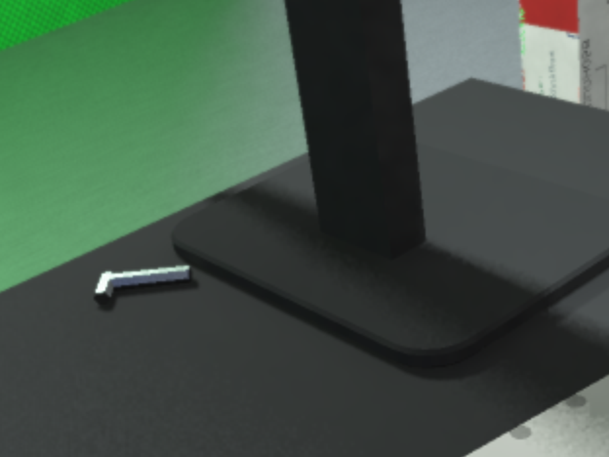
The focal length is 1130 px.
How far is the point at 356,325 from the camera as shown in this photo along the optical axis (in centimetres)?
52.0

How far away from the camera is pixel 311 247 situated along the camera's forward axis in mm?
596

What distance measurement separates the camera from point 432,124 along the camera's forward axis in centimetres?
74.8

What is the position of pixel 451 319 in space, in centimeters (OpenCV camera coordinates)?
(6.7, 4.1, 51.2)

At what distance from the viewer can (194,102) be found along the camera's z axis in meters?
2.793

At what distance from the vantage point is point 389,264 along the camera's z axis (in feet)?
1.858

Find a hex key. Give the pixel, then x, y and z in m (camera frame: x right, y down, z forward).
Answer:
(141, 280), at (-0.085, 0.027, 0.601)

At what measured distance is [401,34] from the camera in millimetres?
533

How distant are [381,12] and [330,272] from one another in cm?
13.0

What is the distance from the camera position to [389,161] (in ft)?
1.805

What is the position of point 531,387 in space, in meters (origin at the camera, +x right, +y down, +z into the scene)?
(0.096, 0.067, 0.473)

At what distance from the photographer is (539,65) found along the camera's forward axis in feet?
5.508
